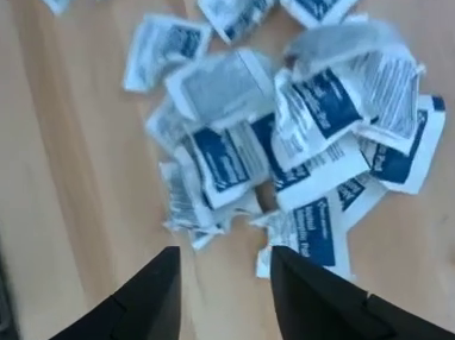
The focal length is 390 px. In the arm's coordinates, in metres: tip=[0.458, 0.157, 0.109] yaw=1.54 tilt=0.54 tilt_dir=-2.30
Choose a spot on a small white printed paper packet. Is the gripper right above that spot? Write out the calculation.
Small white printed paper packet: at (172, 38)
Spot straight below the gripper: (301, 235)
Gap right in the picture ≈ -0.072 m
Gap up in the picture ≈ 0.112 m
Picture right, in the arm's axes = (cos(yaw), sin(yaw)) = (cos(1.54), sin(1.54)) = (0.031, 1.000)
Picture up, in the arm's axes = (-sin(yaw), cos(yaw)) = (-1.000, 0.031)
Move = gap right × picture right + gap up × picture up = -0.072 × (0.031, 1.000) + 0.112 × (-1.000, 0.031) = (-0.114, -0.069) m
Goal = tip + move = (0.458, 0.157) + (-0.114, -0.069) = (0.344, 0.088) m
Distance to move = √((-0.114)² + (-0.069)²) = 0.133 m
Lined up (within 0.02 m)? 0.133 ≥ 0.02, so no
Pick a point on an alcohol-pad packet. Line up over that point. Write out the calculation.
Alcohol-pad packet: at (399, 169)
Spot straight below the gripper: (301, 235)
Gap right in the picture ≈ 0.046 m
Gap up in the picture ≈ 0.033 m
Picture right, in the arm's axes = (cos(yaw), sin(yaw)) = (cos(1.54), sin(1.54)) = (0.031, 1.000)
Picture up, in the arm's axes = (-sin(yaw), cos(yaw)) = (-1.000, 0.031)
Move = gap right × picture right + gap up × picture up = 0.046 × (0.031, 1.000) + 0.033 × (-1.000, 0.031) = (-0.032, 0.047) m
Goal = tip + move = (0.458, 0.157) + (-0.032, 0.047) = (0.426, 0.204) m
Distance to move = √((-0.032)² + 0.047²) = 0.057 m
Lined up to begin with (within 0.02 m)? 0.057 ≥ 0.02, so no
